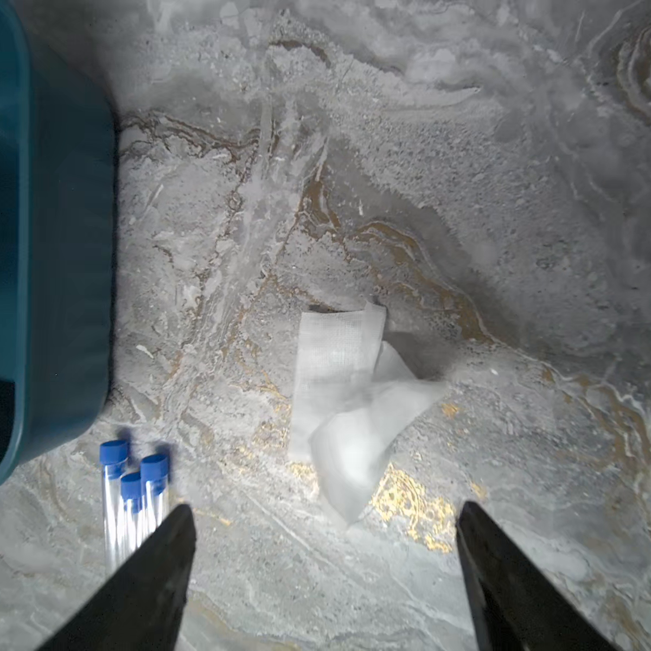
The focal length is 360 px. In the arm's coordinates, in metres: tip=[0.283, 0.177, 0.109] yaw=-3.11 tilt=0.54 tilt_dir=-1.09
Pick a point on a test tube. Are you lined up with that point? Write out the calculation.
Test tube: at (115, 448)
Where the gripper would land: (379, 424)
Offset right in the picture ≈ -0.165 m
Offset up in the picture ≈ -0.025 m
Picture right, in the arm's axes = (cos(yaw), sin(yaw)) = (cos(-3.11), sin(-3.11)) = (-1.000, -0.032)
Picture up, in the arm's axes = (-sin(yaw), cos(yaw)) = (0.032, -1.000)
Move = offset right × picture right + offset up × picture up = -0.165 × (-1.000, -0.032) + (-0.025) × (0.032, -1.000) = (0.164, 0.030) m
Target = tip + move = (0.283, 0.177) + (0.164, 0.030) = (0.447, 0.207) m
Length of the move = √(0.164² + 0.030²) = 0.167 m
Lined up (within 0.02 m)? 0.167 ≥ 0.02, so no
